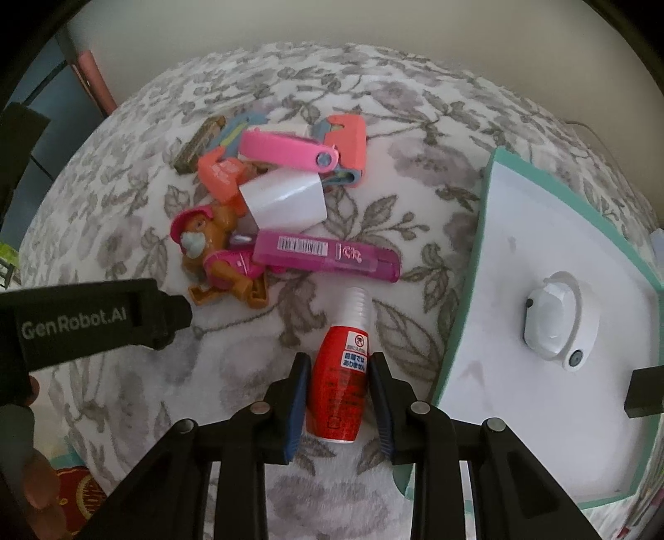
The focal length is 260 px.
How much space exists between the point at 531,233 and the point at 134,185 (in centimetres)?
37.9

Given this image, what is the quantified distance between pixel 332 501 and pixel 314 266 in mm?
131

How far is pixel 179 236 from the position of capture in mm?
133

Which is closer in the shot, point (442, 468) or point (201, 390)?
point (442, 468)

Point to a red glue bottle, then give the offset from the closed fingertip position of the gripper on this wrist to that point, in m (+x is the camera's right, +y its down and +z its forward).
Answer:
[338, 389], offset (0.000, 0.004, -0.027)

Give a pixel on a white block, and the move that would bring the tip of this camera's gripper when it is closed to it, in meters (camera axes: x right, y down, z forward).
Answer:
(286, 204), offset (-0.028, -0.084, 0.000)

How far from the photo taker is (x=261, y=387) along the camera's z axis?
5.11 inches

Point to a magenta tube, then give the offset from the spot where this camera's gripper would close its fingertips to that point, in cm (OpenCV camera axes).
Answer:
[328,257], offset (-0.5, -5.5, 0.2)

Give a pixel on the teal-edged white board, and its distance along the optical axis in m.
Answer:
[540, 416], 0.108 m

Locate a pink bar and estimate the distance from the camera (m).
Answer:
[286,152], 0.114 m

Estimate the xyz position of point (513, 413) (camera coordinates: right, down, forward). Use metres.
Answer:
(0.105, 0.071, 0.112)

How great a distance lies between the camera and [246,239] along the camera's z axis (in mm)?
133

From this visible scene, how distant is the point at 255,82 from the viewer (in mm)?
250

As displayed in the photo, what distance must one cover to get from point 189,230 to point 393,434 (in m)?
0.147

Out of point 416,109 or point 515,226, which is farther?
point 416,109

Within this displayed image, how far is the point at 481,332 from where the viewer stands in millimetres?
130

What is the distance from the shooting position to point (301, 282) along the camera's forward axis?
0.149m

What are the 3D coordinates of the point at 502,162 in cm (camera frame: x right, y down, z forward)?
(12.9, -10.1, 14.8)

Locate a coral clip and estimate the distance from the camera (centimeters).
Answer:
(220, 175), 15.6 centimeters

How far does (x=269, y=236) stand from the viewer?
0.420ft

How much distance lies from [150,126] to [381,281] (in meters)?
0.407

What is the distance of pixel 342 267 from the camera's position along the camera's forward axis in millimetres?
133

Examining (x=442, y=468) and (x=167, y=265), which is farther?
(x=167, y=265)
